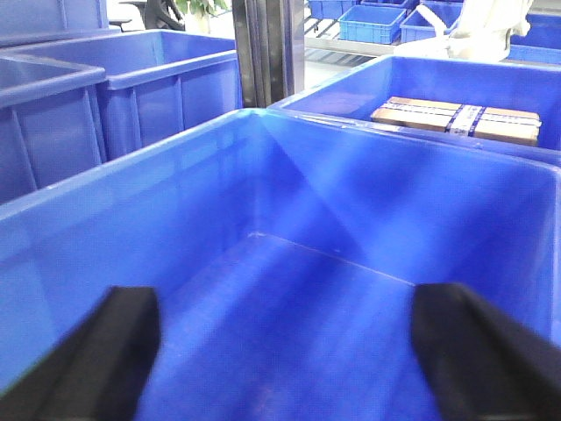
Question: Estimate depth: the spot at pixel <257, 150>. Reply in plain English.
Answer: Relative to the camera, the spot at pixel <257, 150> sits at a depth of 49.7cm.

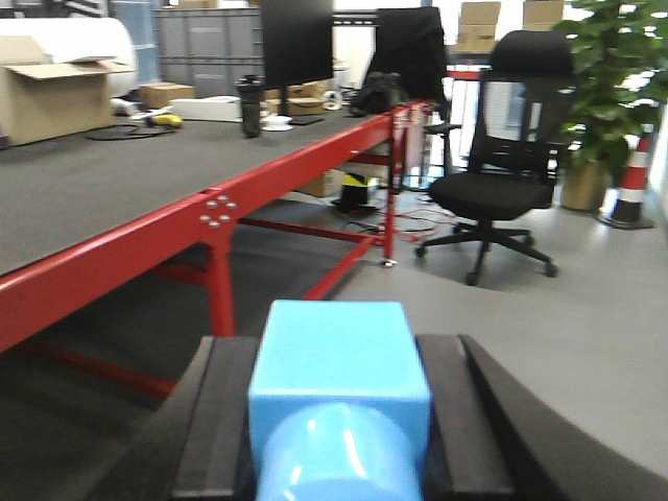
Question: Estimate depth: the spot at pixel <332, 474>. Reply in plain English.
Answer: Relative to the camera, the spot at pixel <332, 474> sits at a depth of 7.4cm.

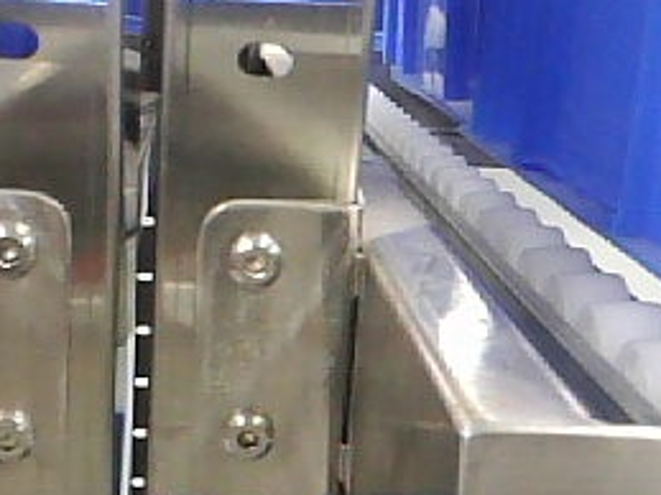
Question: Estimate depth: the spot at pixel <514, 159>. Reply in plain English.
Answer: Relative to the camera, the spot at pixel <514, 159> sits at a depth of 53.7cm.

